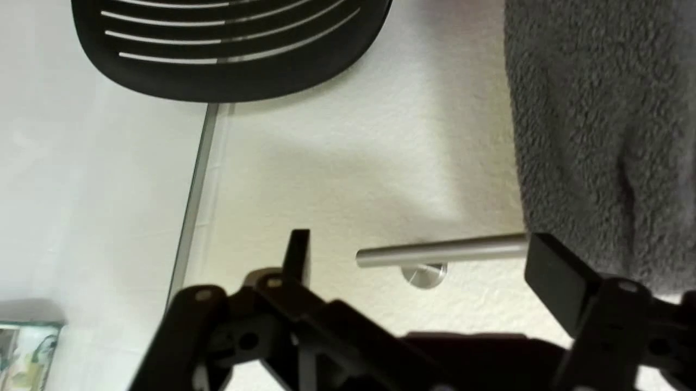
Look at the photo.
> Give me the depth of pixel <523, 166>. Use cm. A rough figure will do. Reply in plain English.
From the lens, pixel <523, 166> is about 27 centimetres away.
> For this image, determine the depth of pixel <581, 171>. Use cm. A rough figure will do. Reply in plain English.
From the lens, pixel <581, 171> is about 24 centimetres away.
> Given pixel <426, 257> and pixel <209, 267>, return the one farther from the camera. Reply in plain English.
Of the pair pixel <426, 257> and pixel <209, 267>, the one farther out is pixel <209, 267>.
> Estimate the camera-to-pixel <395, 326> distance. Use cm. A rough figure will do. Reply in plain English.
Seen from the camera, pixel <395, 326> lies at a depth of 43 centimetres.
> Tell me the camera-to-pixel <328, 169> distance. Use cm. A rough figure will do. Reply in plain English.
From where the picture was taken, pixel <328, 169> is about 55 centimetres away.
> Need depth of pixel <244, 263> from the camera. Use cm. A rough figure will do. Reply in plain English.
Pixel <244, 263> lies at roughly 61 centimetres from the camera.
